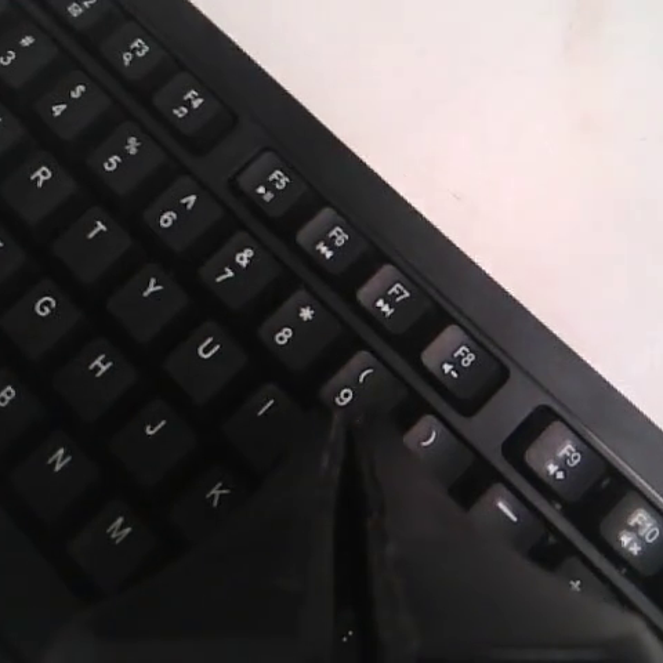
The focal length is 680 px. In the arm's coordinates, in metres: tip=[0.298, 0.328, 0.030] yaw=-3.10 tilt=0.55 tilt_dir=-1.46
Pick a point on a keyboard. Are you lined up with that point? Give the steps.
Keyboard: pixel (151, 268)
Going straight down, the gripper lands at: (345, 486)
Gap right in the image ≈ -0.044 m
Gap up in the image ≈ 0.046 m
Image right, in the arm's axes = (cos(yaw), sin(yaw)) = (cos(-3.10), sin(-3.10)) = (-0.999, -0.042)
Image up, in the arm's axes = (-sin(yaw), cos(yaw)) = (0.042, -0.999)
Move = gap right · image right + gap up · image up = -0.044 · (-0.999, -0.042) + 0.046 · (0.042, -0.999) = (0.046, -0.044) m
Target = tip + move = (0.298, 0.328) + (0.046, -0.044) = (0.344, 0.284) m
Length of the move = √(0.046² + (-0.044)²) = 0.064 m
Lined up (within 0.02 m)? 0.064 ≥ 0.02, so no
